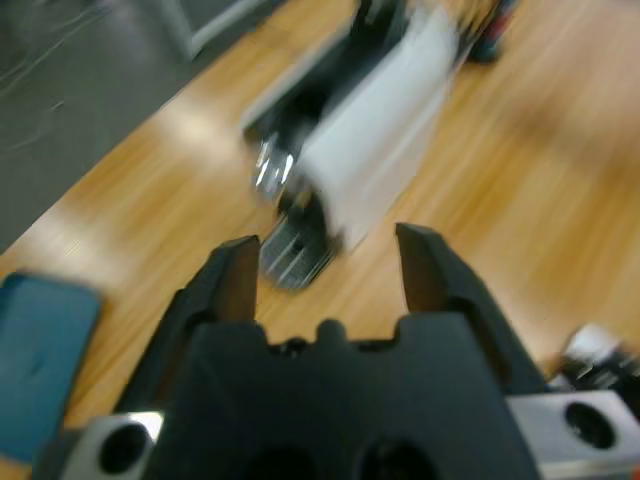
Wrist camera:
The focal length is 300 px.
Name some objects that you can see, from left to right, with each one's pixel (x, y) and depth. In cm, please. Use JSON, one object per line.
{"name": "blue phone case", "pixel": [47, 325], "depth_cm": 39.5}
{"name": "white and black device", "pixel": [336, 141], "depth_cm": 21.7}
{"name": "black and white object", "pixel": [594, 359], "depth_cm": 32.3}

